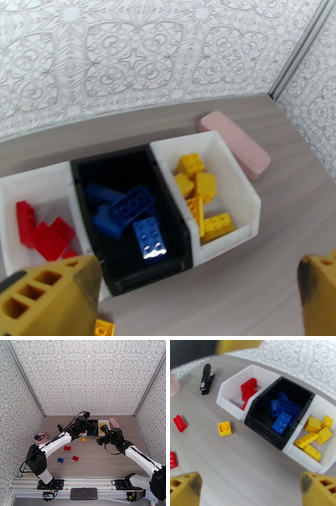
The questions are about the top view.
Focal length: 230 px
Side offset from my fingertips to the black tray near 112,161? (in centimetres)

11.6 cm to the left, approximately.

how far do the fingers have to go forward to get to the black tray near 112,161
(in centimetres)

Approximately 21.3 cm.

